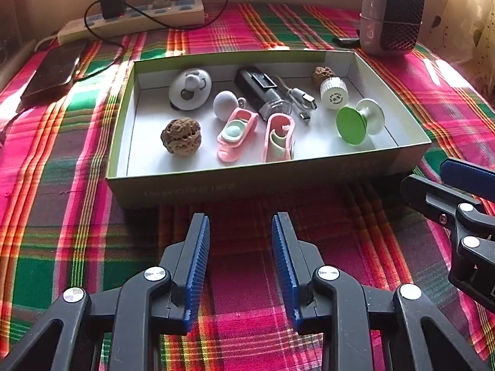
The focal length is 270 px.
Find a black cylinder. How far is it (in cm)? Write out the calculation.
Location: (262, 92)
Opposite edges: (248, 104), (275, 83)
Size in the image = sqrt((275 - 248)**2 + (104 - 83)**2) = 34 px
Actual size ~ 3.0 cm
Depth = focal length * actual size / size in the image = 270 * 3.0 / 34 = 23.8 cm
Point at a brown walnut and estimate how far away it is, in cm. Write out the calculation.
Location: (181, 136)
Opposite edges: (161, 139), (201, 135)
Size in the image = sqrt((201 - 161)**2 + (139 - 135)**2) = 40 px
Actual size ~ 2.9 cm
Depth = focal length * actual size / size in the image = 270 * 2.9 / 40 = 19.6 cm
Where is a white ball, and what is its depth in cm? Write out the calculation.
Location: (225, 105)
Opposite edges: (215, 116), (233, 93)
Size in the image = sqrt((233 - 215)**2 + (116 - 93)**2) = 29 px
Actual size ~ 2.4 cm
Depth = focal length * actual size / size in the image = 270 * 2.4 / 29 = 22.3 cm
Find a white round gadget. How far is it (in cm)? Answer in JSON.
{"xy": [191, 89], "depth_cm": 23.8}
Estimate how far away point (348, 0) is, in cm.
52.5
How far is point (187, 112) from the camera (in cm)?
24.3
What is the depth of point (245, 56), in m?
0.262
